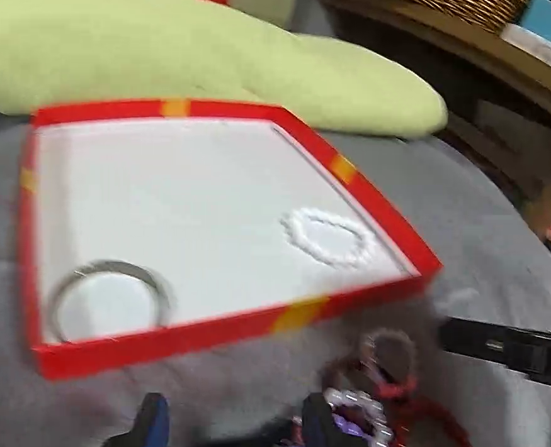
how far away is pixel column 118, row 207 from the camera in this shot
approximately 10.1 in
What's the distance from my viewpoint to pixel column 256, row 95?
approximately 17.5 in
What is the Euclidean distance between pixel column 257, row 217 and pixel column 17, row 275?
approximately 6.8 in
Please give distance of pixel column 468, row 365 from pixel column 256, row 95.
approximately 14.1 in
Tell me if pixel column 257, row 217 is farther away than pixel column 17, row 275.
yep
